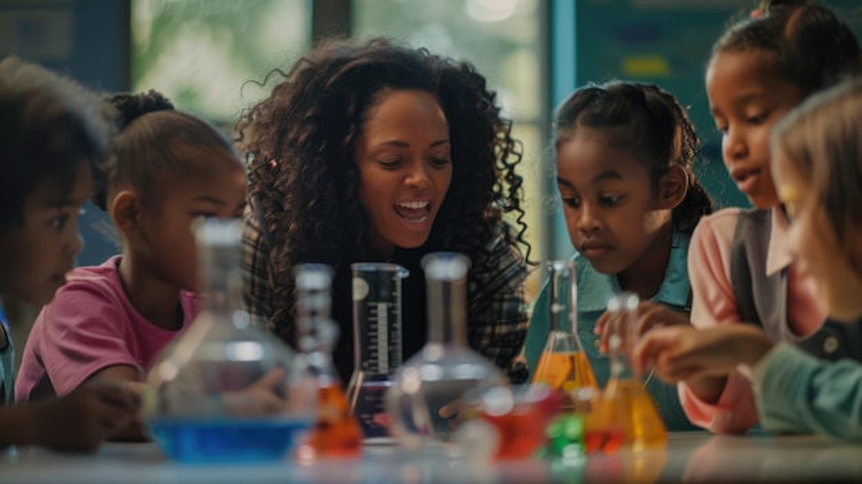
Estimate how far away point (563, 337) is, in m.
2.460
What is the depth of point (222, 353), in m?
2.204
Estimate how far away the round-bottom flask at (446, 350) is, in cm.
229.3
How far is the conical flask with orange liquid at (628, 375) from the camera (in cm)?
237.2
